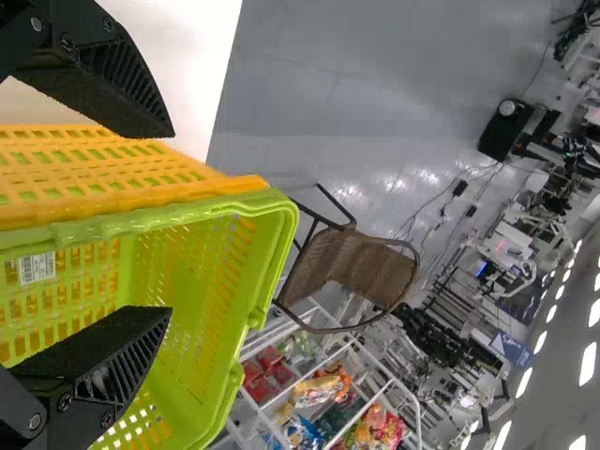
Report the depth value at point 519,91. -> Point 519,91 sits about 12.4 feet away.
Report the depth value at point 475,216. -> Point 475,216 sits about 20.4 feet away.
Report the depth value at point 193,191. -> Point 193,191 sits about 0.7 feet away.
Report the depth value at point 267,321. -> Point 267,321 sits about 8.2 feet away.
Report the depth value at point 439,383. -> Point 439,383 sits about 10.9 feet away.
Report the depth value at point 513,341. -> Point 513,341 sits about 20.2 feet away.
